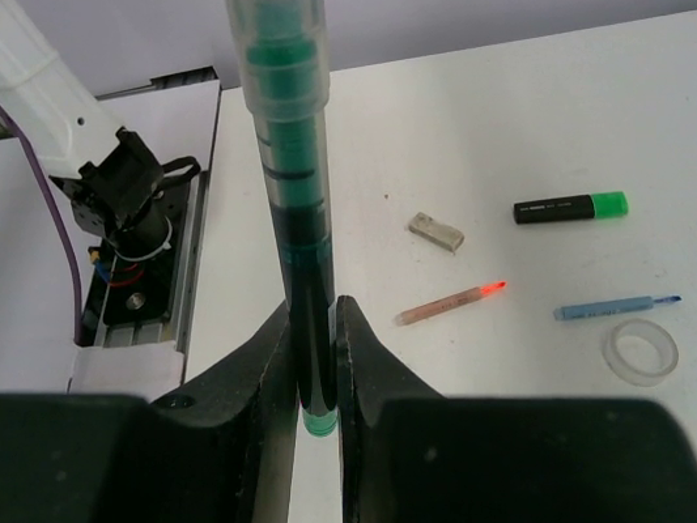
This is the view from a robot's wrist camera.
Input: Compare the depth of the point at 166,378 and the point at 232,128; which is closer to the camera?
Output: the point at 166,378
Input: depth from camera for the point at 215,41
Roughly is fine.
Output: 71 cm
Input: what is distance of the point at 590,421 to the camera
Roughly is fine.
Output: 3 cm
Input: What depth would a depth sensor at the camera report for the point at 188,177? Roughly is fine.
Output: 60 cm
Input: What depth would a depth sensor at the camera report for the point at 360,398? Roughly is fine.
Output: 8 cm
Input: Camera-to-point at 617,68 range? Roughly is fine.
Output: 63 cm
